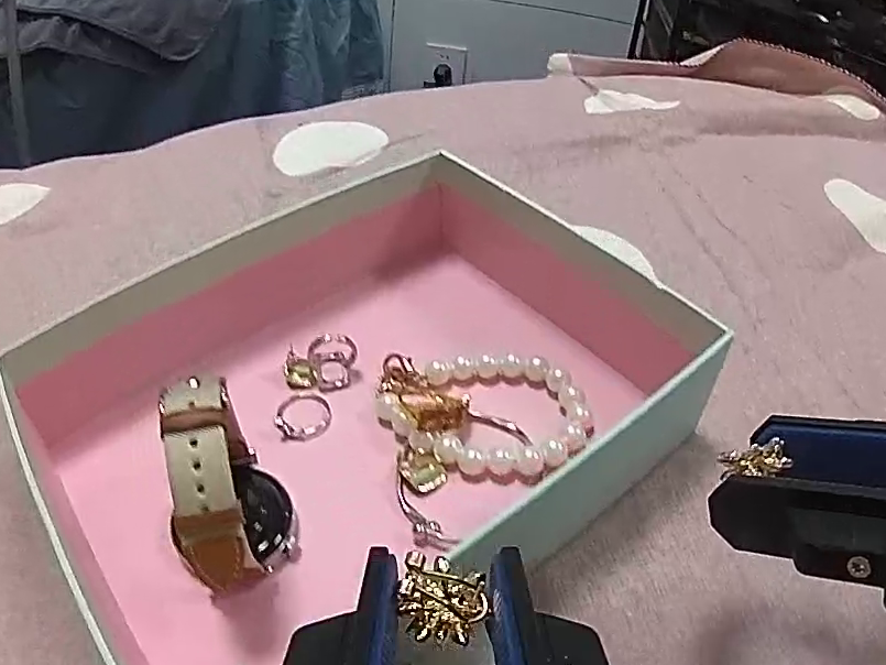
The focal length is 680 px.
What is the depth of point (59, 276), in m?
0.286
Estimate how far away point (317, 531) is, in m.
0.209
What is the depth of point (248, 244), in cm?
24.1
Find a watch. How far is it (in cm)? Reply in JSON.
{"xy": [236, 529], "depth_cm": 16.2}
